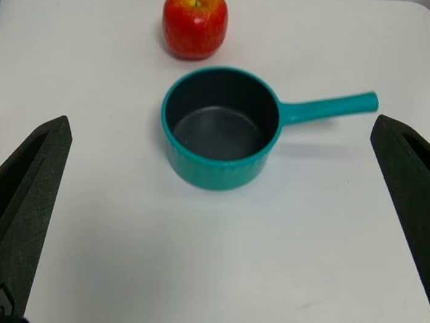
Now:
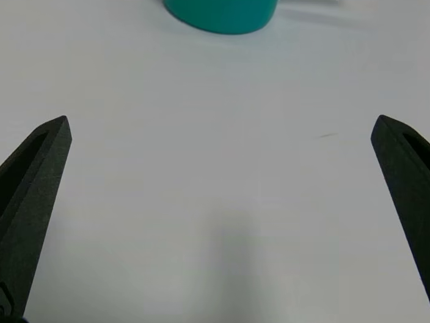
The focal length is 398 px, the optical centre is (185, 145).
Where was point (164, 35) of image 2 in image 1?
[170, 201]
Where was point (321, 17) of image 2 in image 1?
[311, 148]
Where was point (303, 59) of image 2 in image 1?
[291, 210]
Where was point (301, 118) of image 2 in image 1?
[286, 288]
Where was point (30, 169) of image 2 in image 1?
on the gripper
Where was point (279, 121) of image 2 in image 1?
[267, 294]
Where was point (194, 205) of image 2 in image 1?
out of view
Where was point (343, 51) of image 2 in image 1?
[329, 194]
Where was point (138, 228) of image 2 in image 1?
out of view
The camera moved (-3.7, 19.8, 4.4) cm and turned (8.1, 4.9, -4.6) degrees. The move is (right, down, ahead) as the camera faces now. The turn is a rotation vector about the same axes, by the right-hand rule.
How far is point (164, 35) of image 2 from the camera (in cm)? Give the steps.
Same point in image 1: (170, 201)
Lens distortion: small
With the camera's turn undone = (170, 201) rotated by (-8.1, -4.9, 4.6) degrees = (128, 258)
Parallax in y = 258 − 35 = 223 px
Pixels from centre = 258 − 145 = 113 px
Depth = (focal length × move down − pixels from centre × move ahead) / parallax = (398 × 19.8 − 113 × 4.4) / 223 = (7880.4 − 497.2) / 223 = 7383.2 / 223 = 33.1 cm
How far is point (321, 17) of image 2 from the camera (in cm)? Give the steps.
Same point in image 1: (311, 148)
Lens distortion: small
With the camera's turn undone = (311, 148) rotated by (-8.1, -4.9, 4.6) degrees = (273, 213)
Parallax in y = 213 − 17 = 196 px
Pixels from centre = 213 − 145 = 68 px
Depth = (focal length × move down − pixels from centre × move ahead) / parallax = (398 × 19.8 − 68 × 4.4) / 196 = (7880.4 − 299.2) / 196 = 7581.2 / 196 = 38.7 cm
